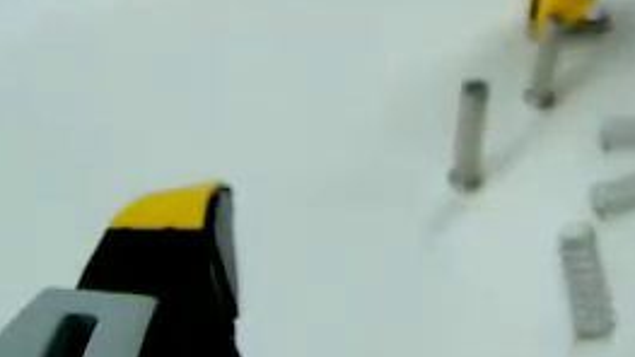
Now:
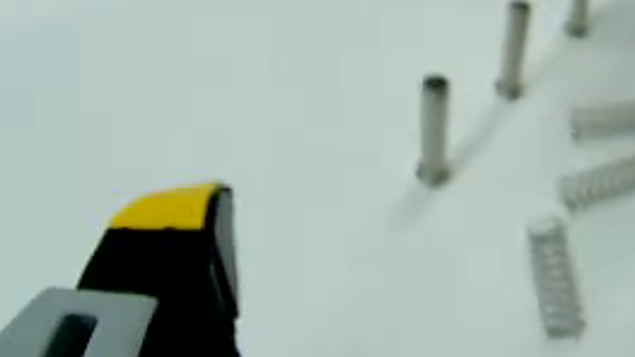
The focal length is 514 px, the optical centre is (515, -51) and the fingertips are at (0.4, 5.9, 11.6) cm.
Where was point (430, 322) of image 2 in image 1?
[461, 324]
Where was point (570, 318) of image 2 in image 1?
[601, 320]
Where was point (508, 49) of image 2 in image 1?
[540, 59]
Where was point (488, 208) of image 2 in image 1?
[520, 215]
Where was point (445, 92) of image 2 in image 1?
[483, 97]
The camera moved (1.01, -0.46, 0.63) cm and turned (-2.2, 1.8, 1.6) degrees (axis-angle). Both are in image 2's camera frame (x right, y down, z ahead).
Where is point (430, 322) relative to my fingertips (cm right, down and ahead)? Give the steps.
Same point in image 1: (461, 324)
Lens distortion: too large to triangulate
Depth ≈ 15.3 cm
Right of the camera ≈ -3.2 cm
Down from the camera ≈ 13.9 cm
From the fingertips = (right, down, depth) - fingertips = (-3.2, 13.9, 15.3) - (0.4, 5.9, 11.6) = (-3.6, 8.0, 3.7) cm
If I closed now, would that point be between the fingertips? no
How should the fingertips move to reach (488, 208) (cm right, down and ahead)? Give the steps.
Same point in image 1: (520, 215)
Lens distortion: too large to triangulate
Depth ≈ 20.8 cm
Right of the camera ≈ -1.2 cm
Down from the camera ≈ 11.6 cm
From the fingertips = (right, down, depth) - fingertips = (-1.2, 11.6, 20.8) - (0.4, 5.9, 11.6) = (-1.6, 5.7, 9.2) cm
If I closed now, would that point be between the fingertips? no
